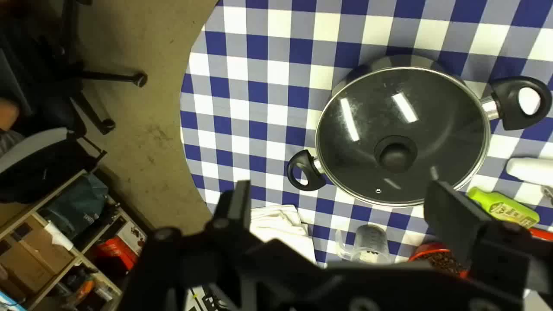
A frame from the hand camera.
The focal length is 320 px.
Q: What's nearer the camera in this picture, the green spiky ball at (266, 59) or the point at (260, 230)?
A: Not in frame.
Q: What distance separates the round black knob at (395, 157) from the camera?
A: Roughly 16.1 inches.
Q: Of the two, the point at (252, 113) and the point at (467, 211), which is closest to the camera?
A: The point at (467, 211).
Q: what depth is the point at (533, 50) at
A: Roughly 16.5 inches.
